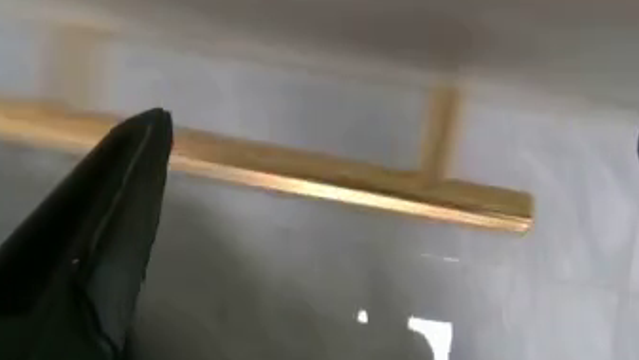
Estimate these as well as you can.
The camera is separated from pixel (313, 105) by 567 mm.
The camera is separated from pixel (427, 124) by 567 mm.
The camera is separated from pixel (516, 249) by 567 mm.
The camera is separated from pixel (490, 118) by 555 mm.
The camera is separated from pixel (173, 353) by 616 mm.
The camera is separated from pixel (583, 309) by 564 mm.
